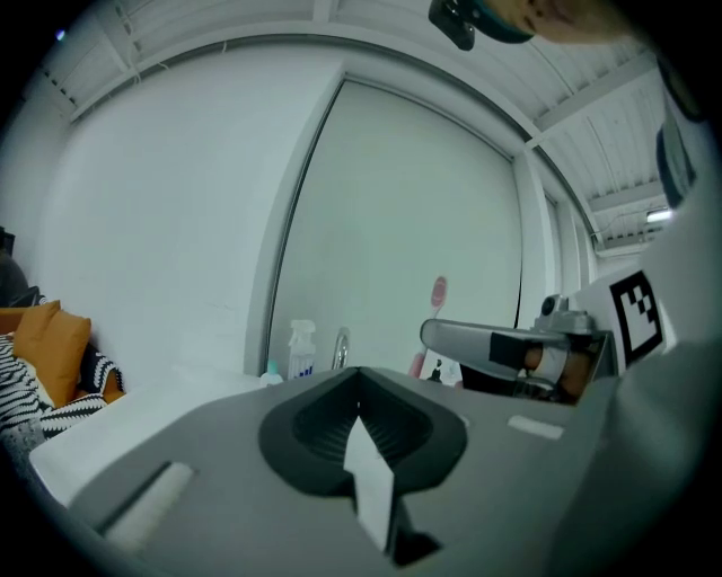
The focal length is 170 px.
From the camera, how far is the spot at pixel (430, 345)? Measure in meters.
0.128 meters.
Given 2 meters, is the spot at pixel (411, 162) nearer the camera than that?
Yes.
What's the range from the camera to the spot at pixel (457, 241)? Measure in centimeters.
83.1 centimeters.
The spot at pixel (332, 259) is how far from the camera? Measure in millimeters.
663 millimeters.
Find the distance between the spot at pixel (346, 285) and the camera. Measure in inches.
26.4 inches.
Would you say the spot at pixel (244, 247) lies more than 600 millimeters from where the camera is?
No.
